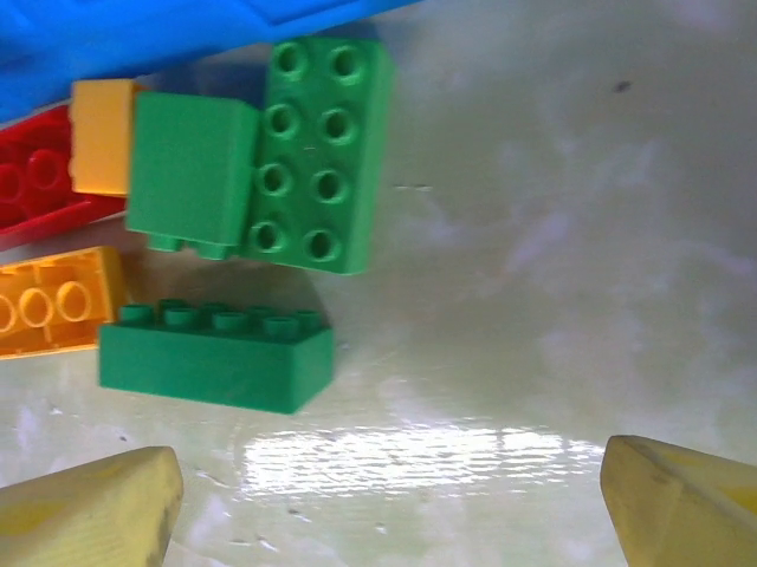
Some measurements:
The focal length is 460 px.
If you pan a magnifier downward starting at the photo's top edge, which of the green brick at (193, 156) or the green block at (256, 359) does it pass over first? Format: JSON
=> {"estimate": "the green brick"}
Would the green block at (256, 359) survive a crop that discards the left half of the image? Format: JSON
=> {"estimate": "no"}
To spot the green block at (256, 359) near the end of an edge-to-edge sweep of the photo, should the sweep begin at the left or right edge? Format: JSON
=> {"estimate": "right"}
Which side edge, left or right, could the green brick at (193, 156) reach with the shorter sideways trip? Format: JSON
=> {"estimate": "left"}
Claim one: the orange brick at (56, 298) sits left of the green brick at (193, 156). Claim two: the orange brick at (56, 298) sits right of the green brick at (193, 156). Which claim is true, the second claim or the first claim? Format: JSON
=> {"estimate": "the first claim"}
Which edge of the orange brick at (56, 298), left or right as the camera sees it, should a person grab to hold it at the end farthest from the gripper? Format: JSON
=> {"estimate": "left"}
